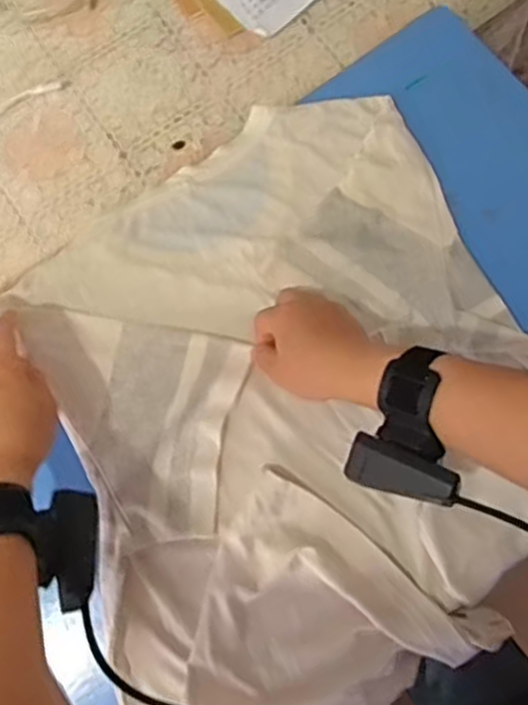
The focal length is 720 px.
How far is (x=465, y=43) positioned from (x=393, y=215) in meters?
0.18

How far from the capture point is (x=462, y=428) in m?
0.43

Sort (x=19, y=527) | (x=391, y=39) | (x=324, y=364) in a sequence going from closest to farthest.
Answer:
(x=19, y=527), (x=324, y=364), (x=391, y=39)

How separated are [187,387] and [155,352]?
4.3 cm

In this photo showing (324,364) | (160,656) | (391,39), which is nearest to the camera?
(324,364)

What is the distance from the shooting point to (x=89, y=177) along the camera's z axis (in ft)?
2.10

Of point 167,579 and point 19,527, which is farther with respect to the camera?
point 167,579

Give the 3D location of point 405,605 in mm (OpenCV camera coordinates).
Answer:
(103, 182, 531)

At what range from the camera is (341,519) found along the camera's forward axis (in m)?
0.55

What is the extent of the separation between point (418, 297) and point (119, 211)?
0.860 ft

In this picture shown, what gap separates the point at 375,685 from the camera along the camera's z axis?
533 mm

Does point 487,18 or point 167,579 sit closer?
point 167,579

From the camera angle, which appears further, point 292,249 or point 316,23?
point 316,23

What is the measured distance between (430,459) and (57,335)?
30.9cm

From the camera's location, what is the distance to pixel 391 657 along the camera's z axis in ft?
1.75

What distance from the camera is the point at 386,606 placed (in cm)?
53.1

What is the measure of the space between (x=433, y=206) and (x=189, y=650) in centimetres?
39.8

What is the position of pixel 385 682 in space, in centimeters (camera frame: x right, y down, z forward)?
(8.8, 23.8, 53.4)

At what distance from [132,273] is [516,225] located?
0.34 m

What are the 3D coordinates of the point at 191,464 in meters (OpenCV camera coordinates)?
(-0.057, 0.087, 0.564)

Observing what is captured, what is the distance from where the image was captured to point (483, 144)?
2.066 ft

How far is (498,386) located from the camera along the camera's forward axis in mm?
408

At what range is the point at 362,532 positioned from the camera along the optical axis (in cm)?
55.2
